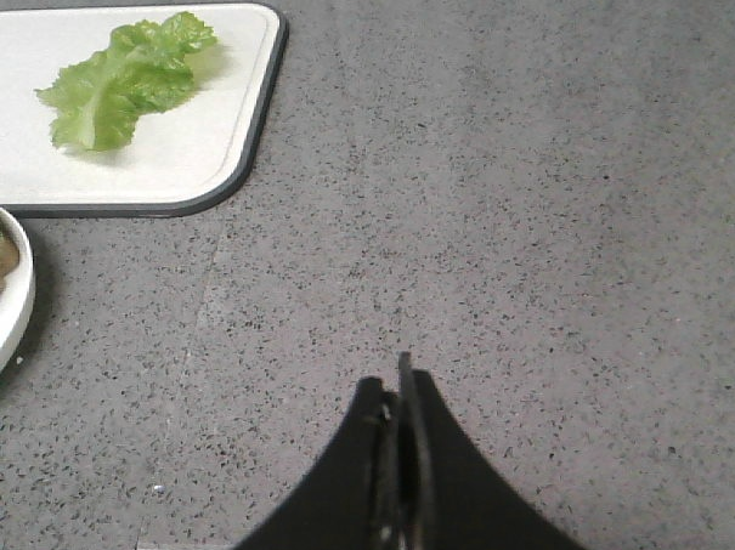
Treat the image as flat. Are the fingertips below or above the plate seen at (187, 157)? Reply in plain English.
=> In the image, the fingertips are below the plate seen at (187, 157).
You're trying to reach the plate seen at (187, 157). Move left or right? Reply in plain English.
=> Left, that's it.
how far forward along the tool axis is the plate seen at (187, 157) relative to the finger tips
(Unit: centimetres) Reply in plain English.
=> It's 29.7 cm.
